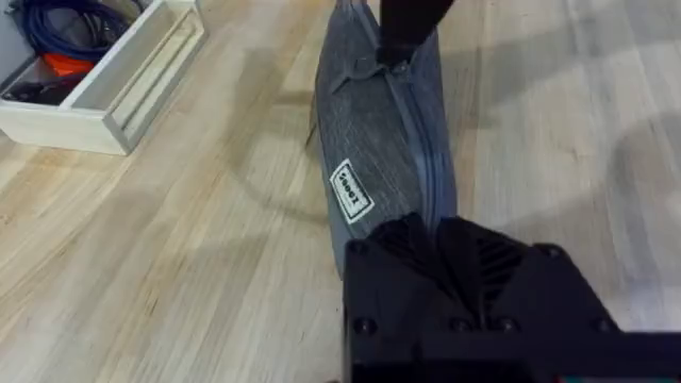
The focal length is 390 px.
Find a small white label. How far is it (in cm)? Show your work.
Pixel: (350, 192)
Edges: (336, 199), (361, 184)
Size in pixels = √((361 - 336)² + (199 - 184)²) = 29 px
Real size ≈ 1.9 cm
Distance = focal length · real size / size in pixels = 390 · 1.9 / 29 = 25.6 cm
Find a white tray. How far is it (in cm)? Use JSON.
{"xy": [118, 79], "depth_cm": 34.5}
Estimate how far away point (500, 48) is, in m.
0.387
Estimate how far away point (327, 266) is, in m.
0.256
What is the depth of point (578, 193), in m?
0.281
